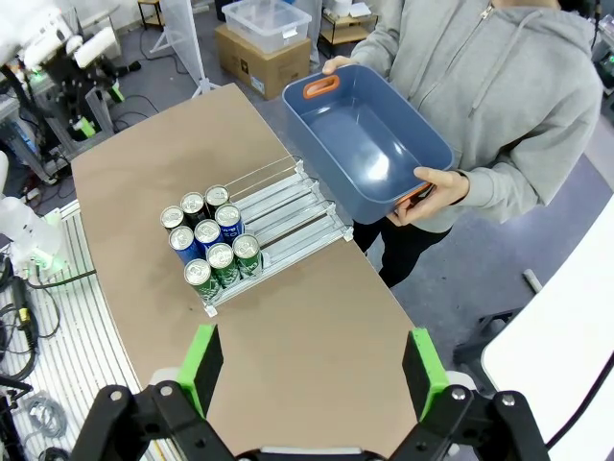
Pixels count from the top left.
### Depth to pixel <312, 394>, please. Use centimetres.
66.9 centimetres.

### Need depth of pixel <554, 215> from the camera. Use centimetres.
197.0 centimetres from the camera.

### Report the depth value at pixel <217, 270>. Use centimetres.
Its depth is about 64.1 centimetres.

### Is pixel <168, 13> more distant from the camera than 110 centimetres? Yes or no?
yes

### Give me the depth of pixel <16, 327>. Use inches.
It's roughly 30.4 inches from the lens.

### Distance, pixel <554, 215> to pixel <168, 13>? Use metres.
About 3.114 metres apart.

